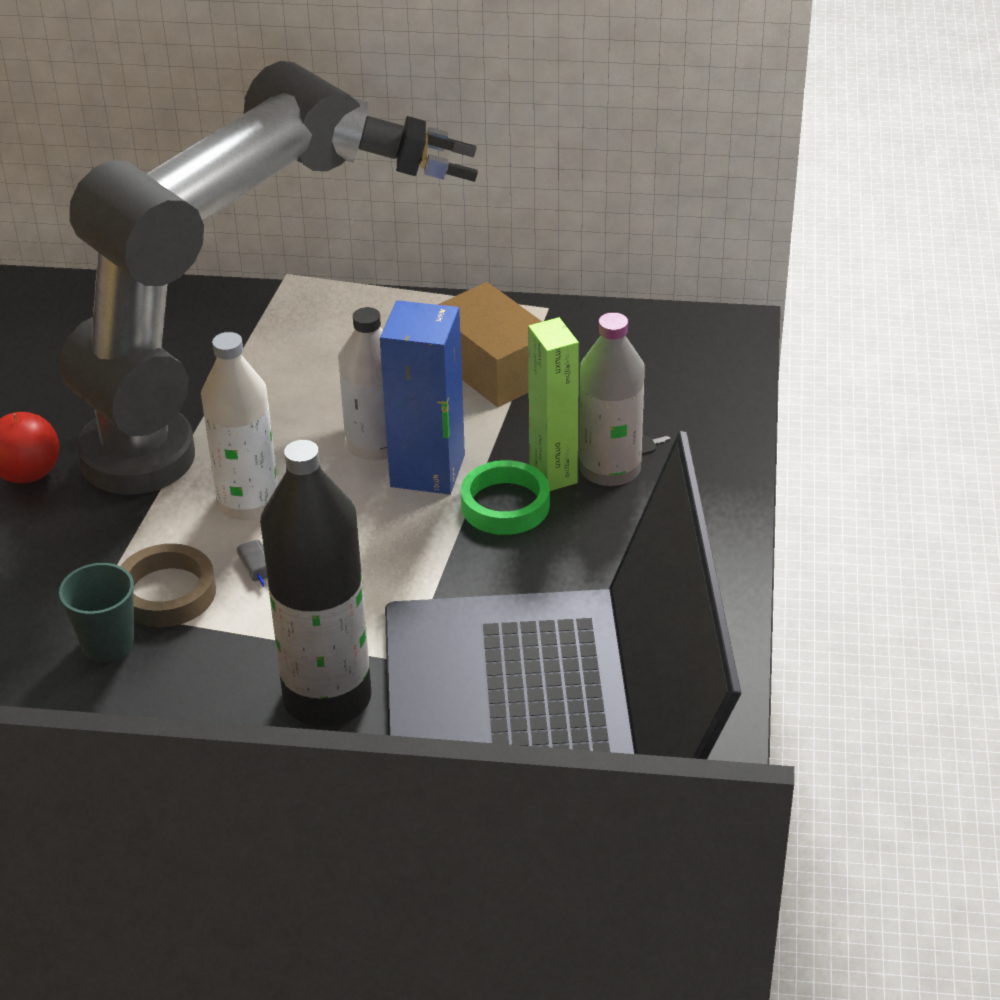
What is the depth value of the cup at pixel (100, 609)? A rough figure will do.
Estimated at 2.1 m.

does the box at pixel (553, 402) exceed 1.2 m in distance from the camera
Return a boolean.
True

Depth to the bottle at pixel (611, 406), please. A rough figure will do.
2.2 m.

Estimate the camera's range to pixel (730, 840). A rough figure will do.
Its depth is about 1.7 m.

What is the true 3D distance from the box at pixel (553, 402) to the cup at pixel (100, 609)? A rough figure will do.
It comes to 0.5 m.

